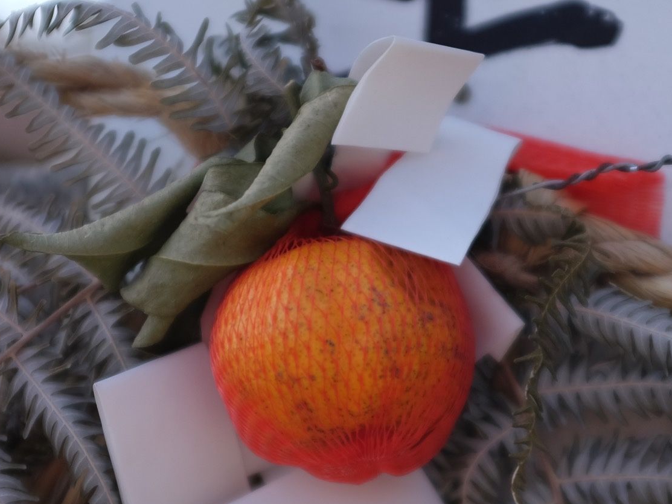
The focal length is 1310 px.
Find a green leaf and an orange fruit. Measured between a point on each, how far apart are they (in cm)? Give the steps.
Green leaf: at (237, 211), depth ~ 22.9 cm
Orange fruit: at (344, 355), depth ~ 22.0 cm
Offset in the image plane ~ 3.2 cm
Depth offset = 22.9 - 22.0 = 0.9 cm
Straight-line distance = sqrt(offset in the image plane**2 + depth offset**2) = sqrt(3.2**2 + 0.9**2) = 3.3 cm
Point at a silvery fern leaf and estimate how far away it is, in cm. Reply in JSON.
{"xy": [150, 51], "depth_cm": 25.5}
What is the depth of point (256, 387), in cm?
22.6
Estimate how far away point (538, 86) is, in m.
0.292
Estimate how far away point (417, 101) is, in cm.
23.9
